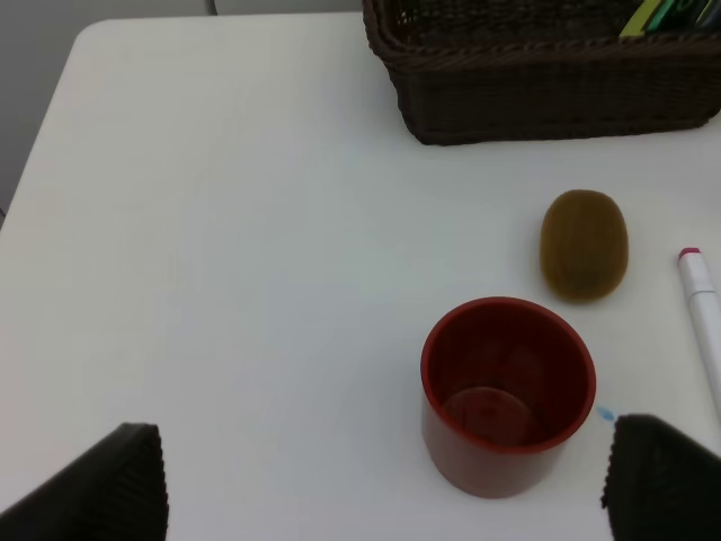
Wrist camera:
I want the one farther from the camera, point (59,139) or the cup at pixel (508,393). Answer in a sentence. Point (59,139), it's more distant.
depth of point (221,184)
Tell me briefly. Looks like 52.8 cm.
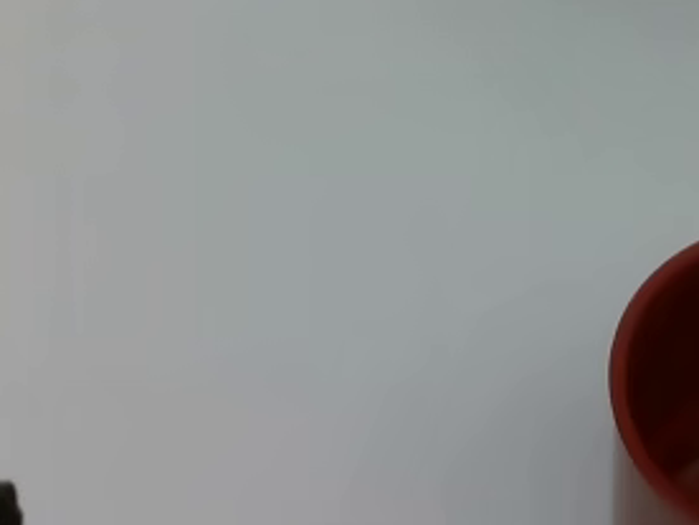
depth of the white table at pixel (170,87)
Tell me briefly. Looks like 51.4 cm.
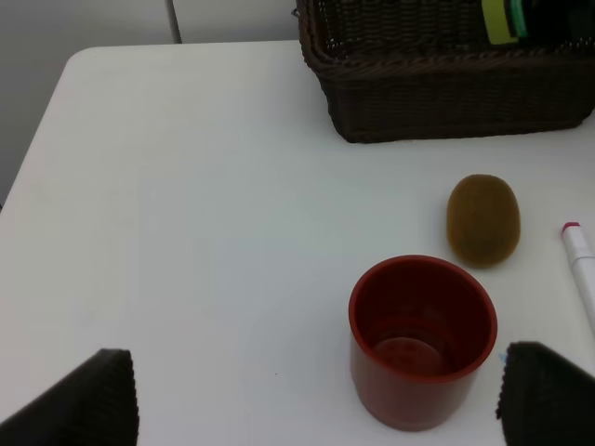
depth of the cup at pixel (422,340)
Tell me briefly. Looks like 39.9 cm.
